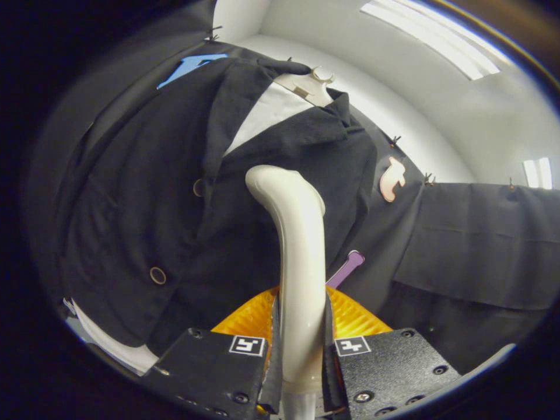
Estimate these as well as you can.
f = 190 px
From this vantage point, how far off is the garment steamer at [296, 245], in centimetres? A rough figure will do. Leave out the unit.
12

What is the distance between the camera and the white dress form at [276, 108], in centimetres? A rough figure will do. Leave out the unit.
24

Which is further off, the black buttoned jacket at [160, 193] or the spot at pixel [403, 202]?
spot at pixel [403, 202]

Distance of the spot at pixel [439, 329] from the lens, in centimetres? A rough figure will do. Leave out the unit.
46

